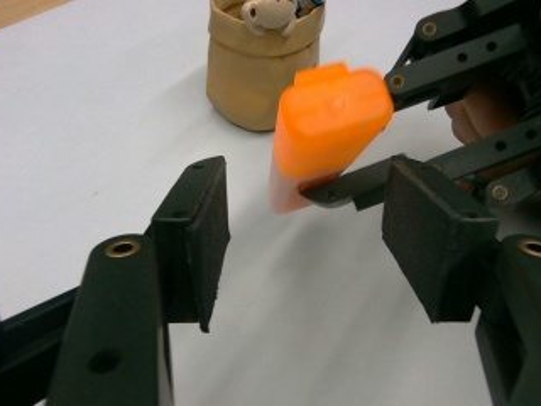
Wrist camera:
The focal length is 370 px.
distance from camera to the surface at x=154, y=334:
55 mm
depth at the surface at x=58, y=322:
72 mm
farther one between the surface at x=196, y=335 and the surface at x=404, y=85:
the surface at x=196, y=335
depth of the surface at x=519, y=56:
137 mm
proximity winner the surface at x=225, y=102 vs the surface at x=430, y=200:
the surface at x=430, y=200
